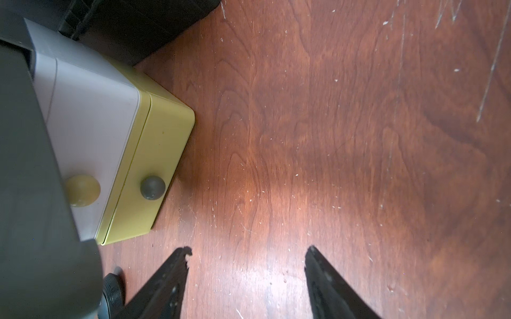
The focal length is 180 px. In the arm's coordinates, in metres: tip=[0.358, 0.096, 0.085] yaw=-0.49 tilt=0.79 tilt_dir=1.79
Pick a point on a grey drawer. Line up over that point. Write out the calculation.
Grey drawer: at (91, 124)
Spot straight below the gripper: (295, 227)
Offset right in the image ≈ -0.148 m
Offset up in the image ≈ 0.083 m
Image right, in the arm's axes = (cos(yaw), sin(yaw)) = (cos(-0.49), sin(-0.49)) = (0.882, -0.471)
Image up, in the arm's axes = (-sin(yaw), cos(yaw)) = (0.471, 0.882)
Move = offset right × image right + offset up × image up = -0.148 × (0.882, -0.471) + 0.083 × (0.471, 0.882) = (-0.091, 0.143) m
Target = tip + move = (0.358, 0.096) + (-0.091, 0.143) = (0.267, 0.239) m
Distance to move = √((-0.091)² + 0.143²) = 0.169 m
Lined up already (within 0.02 m)? 0.169 ≥ 0.02, so no
